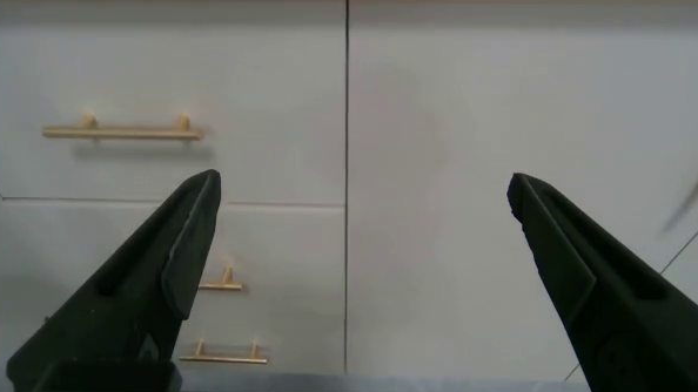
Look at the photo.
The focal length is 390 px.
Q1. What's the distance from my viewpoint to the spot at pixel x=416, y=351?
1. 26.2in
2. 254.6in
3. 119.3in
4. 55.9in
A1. 1

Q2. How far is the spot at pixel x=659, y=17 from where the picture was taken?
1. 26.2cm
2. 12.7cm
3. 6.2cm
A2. 1

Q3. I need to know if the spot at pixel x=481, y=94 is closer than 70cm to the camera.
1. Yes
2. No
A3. 1

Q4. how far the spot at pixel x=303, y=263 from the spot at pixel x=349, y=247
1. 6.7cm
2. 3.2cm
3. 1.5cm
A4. 1

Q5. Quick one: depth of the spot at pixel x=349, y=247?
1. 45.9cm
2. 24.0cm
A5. 1

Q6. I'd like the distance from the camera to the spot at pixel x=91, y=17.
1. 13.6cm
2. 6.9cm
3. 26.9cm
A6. 3

